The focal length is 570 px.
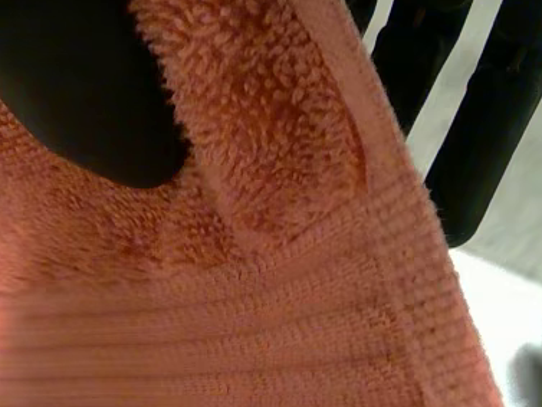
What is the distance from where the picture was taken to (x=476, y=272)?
52.1 centimetres

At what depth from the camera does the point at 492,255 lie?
22.46 inches

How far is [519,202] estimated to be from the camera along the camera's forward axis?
0.553 metres

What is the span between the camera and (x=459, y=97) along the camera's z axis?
1.766ft

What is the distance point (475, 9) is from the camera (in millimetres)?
514
